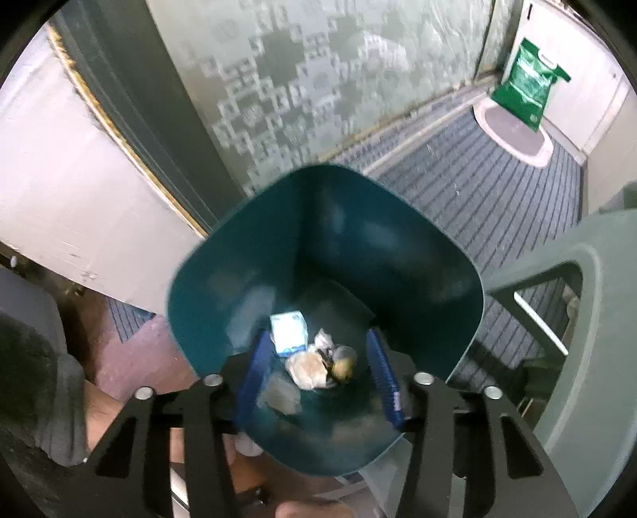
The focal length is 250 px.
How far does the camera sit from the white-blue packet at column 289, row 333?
Approx. 0.416 m

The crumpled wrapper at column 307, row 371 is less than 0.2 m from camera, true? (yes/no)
No

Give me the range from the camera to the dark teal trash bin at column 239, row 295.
Approx. 0.298 m

